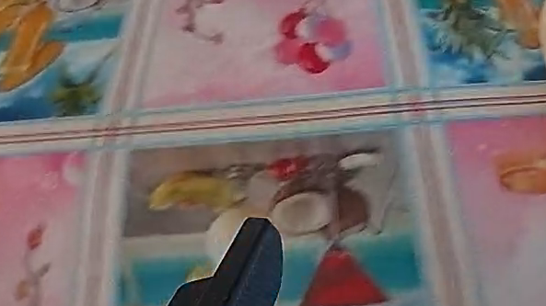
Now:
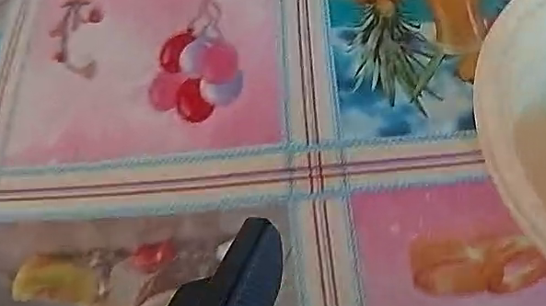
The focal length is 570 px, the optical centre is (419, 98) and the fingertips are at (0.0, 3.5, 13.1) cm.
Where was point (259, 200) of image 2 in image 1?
[372, 126]
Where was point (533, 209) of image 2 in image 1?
out of view
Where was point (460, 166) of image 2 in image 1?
[529, 104]
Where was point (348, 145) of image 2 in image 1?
[441, 89]
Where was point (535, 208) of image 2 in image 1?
out of view
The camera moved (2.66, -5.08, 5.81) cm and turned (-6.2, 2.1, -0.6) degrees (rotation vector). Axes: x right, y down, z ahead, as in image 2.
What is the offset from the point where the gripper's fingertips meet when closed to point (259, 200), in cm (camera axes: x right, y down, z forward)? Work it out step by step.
Same point in image 1: (372, 126)
Lens distortion: small
Corrected for the turn = (372, 126) rotated by (6.2, -2.1, 0.6) degrees = (351, 64)
Parallax in y = 64 - 200 = -136 px
Pixels from centre = 64 - 98 = -34 px
Depth = (focal length * move down - pixels from centre * move ahead) / parallax = (570 * (-5.08) - (-34) * 5.81) / (-136) = (-2895.6 - (-197.54)) / (-136) = -2698.06 / (-136) = 19.8 cm
Right of the camera ~ -5.8 cm
Down from the camera ~ 3.7 cm
From the fingertips = (right, down, depth) - fingertips = (-5.8, 3.7, 19.8) - (0.0, 3.5, 13.1) = (-5.8, 0.2, 6.7) cm
Between the fingers? no
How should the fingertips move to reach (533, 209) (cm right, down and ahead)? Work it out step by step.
Same point in image 1: out of view, so can't triangulate
Depth ~ 15.3 cm
Right of the camera = (x - centre x) * depth / focal length = (533 - 419) * 15.3 / 570 = 3.1 cm
Down from the camera = (y - centre y) * depth / focal length = (209 - 98) * 15.3 / 570 = 3.0 cm
From the fingertips = (right, down, depth) - fingertips = (3.1, 3.0, 15.3) - (0.0, 3.5, 13.1) = (3.1, -0.5, 2.2) cm
Between the fingers? no
